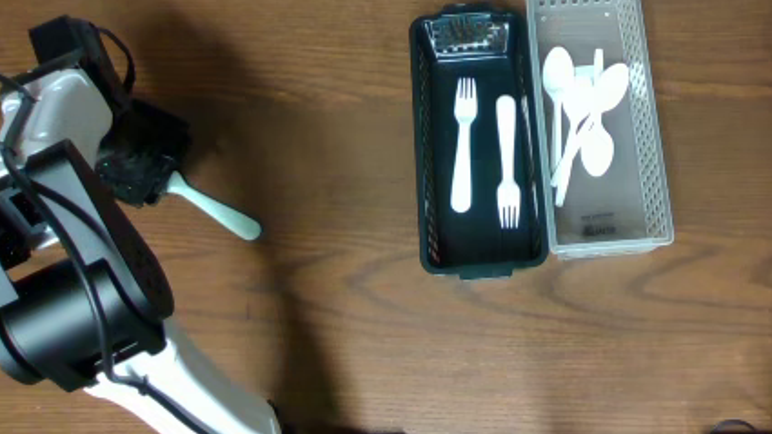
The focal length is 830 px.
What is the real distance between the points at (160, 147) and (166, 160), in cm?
1.6
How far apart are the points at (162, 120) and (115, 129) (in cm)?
11.3
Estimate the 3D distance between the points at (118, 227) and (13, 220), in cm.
6.6
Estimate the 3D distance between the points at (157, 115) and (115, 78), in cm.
14.1
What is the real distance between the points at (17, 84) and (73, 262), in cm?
25.3
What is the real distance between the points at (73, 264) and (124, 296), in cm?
3.8
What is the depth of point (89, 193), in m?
0.493
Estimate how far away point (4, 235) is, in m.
0.516
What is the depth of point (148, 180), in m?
0.837
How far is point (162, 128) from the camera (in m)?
0.854
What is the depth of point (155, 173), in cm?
83.9
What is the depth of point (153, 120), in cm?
85.6
